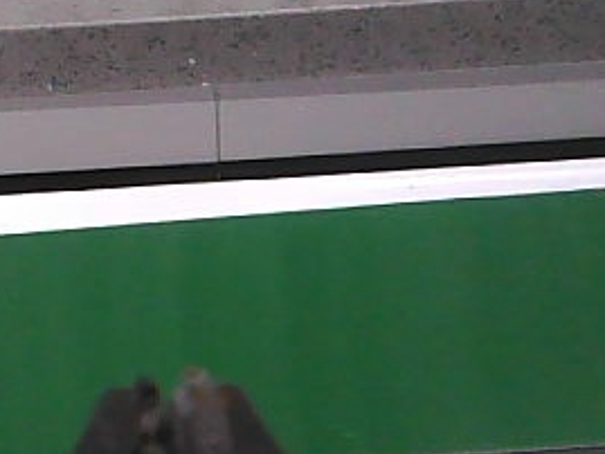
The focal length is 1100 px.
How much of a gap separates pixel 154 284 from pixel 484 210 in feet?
0.427

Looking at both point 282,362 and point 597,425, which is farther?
point 282,362

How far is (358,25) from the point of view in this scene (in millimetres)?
579

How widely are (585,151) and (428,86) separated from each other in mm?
100

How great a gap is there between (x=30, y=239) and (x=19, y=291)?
4.0 centimetres

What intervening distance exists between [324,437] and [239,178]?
0.336m

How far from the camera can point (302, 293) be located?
0.372 metres

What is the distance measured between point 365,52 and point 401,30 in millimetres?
21

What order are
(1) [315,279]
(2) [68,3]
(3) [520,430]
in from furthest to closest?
(2) [68,3] → (1) [315,279] → (3) [520,430]

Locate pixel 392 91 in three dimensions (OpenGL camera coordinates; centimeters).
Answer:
(4.8, 7.4, -60.9)

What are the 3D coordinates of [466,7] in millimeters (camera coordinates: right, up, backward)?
(83, 113, -580)

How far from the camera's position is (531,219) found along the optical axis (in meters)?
0.419

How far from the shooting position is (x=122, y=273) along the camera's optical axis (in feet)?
1.268

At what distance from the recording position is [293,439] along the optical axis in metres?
0.302

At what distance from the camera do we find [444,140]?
63.1cm

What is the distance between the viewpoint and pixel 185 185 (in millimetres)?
616

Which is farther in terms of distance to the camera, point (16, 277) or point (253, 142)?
point (253, 142)

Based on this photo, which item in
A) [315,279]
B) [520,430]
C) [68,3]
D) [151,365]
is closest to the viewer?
[520,430]

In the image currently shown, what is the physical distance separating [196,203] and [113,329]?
0.244 metres

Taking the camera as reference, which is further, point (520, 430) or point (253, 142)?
point (253, 142)

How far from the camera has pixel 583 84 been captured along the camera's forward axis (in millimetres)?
622

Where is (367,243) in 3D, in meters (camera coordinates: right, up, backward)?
(0.023, -0.006, -0.404)

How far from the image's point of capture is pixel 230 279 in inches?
15.04
